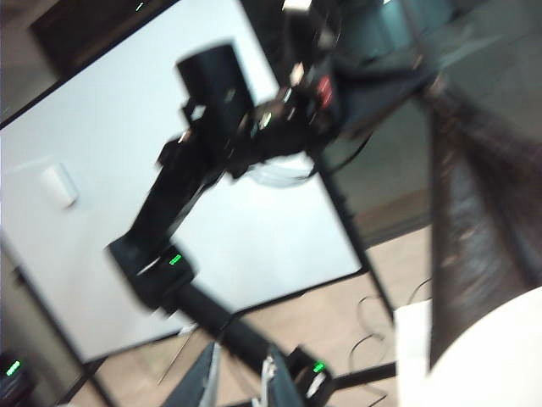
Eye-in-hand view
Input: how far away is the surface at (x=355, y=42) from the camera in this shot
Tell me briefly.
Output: The camera is 273.0 cm from the surface at (x=355, y=42).
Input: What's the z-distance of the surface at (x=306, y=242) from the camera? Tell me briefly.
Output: About 106.5 cm from the camera.
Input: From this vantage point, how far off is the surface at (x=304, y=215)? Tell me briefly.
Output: 104.2 cm from the camera.
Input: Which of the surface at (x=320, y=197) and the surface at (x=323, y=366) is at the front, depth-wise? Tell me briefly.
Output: It's the surface at (x=323, y=366).
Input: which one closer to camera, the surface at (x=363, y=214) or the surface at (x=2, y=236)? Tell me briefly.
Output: Should be the surface at (x=2, y=236).
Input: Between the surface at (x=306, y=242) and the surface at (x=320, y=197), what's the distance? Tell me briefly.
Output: Roughly 13.7 cm in a straight line.
